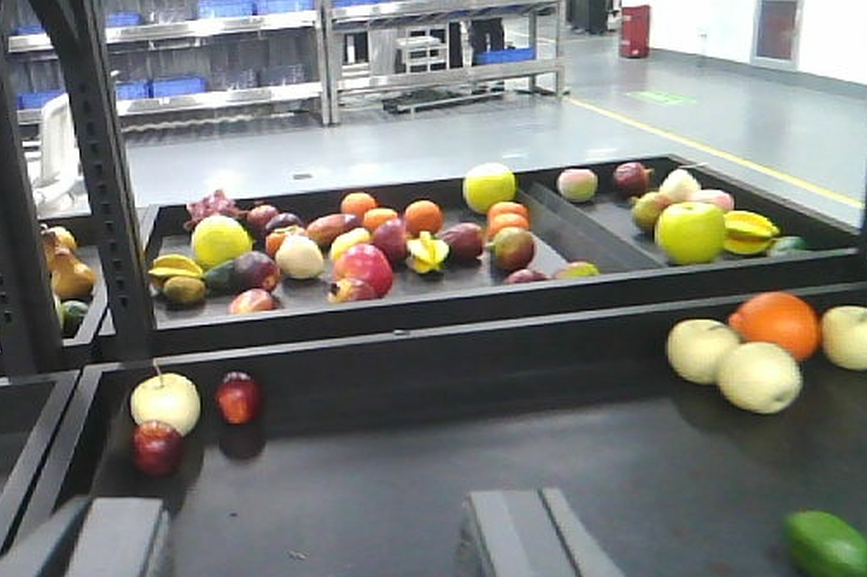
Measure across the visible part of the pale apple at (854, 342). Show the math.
Actual size ~ 7.5 cm
Endpoints: (854, 306), (854, 368)
Apparent size = 368 - 306 = 62 px
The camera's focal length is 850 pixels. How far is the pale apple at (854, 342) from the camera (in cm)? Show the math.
Depth = focal length * actual size / apparent size = 850 * 7.5 / 62 = 102.8 cm
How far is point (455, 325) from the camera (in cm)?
121.5
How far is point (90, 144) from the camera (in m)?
1.000
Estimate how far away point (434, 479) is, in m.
0.910
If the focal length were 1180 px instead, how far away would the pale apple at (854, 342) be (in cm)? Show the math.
Depth = focal length * actual size / apparent size = 1180 * 7.5 / 62 = 142.7 cm
